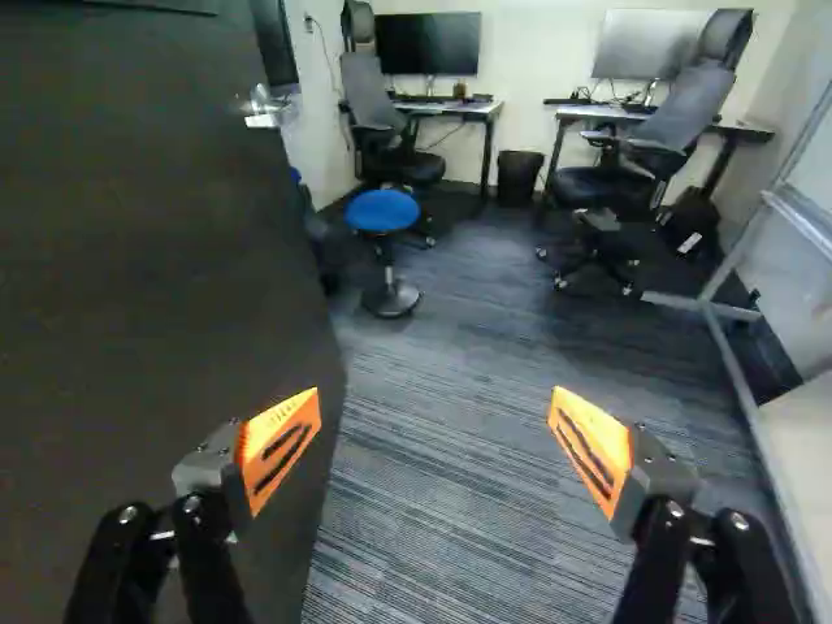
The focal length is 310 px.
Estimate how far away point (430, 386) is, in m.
1.302
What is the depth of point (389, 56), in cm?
236.0
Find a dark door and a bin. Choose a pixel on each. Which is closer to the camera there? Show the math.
Dark door: pixel (144, 285), depth: about 36.4 cm
Bin: pixel (520, 176), depth: about 250.3 cm
Depths: 36.4 < 250.3
Answer: dark door
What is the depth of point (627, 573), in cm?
83.9
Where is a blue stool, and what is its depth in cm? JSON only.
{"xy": [381, 209], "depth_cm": 133.5}
